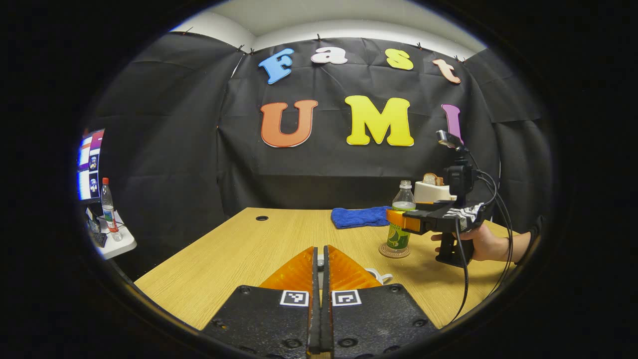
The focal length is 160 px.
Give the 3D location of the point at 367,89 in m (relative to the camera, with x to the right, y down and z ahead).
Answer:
(0.266, -0.581, 0.701)

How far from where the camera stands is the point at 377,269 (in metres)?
0.293

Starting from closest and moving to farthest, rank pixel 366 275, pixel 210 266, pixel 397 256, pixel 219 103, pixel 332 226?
pixel 366 275 → pixel 210 266 → pixel 397 256 → pixel 332 226 → pixel 219 103

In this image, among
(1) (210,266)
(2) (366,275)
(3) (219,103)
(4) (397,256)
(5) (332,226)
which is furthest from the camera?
(3) (219,103)

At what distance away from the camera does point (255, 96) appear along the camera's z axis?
79.3 cm

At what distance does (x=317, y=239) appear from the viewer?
467mm

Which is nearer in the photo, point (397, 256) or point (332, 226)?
point (397, 256)

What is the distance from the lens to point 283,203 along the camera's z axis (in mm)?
797

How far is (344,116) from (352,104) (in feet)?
0.305

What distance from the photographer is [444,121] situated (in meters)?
0.627

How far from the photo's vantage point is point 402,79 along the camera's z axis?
2.167 feet

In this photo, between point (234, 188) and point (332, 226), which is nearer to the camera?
point (332, 226)

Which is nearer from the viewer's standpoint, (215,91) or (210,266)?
(210,266)

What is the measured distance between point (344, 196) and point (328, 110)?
50.5 centimetres

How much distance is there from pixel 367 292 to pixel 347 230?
1.609 feet

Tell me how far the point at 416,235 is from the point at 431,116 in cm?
72.3

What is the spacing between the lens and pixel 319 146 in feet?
2.481

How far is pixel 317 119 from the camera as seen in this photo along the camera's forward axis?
2.488 feet

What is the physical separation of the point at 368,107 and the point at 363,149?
10.25 inches

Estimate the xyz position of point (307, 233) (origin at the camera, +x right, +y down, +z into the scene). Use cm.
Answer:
(-3.6, 19.1, 51.2)

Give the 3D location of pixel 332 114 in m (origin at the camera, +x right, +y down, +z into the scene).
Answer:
(0.071, -0.400, 0.747)

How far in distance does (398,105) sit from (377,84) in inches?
7.39

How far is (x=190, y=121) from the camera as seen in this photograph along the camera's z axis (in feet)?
1.859
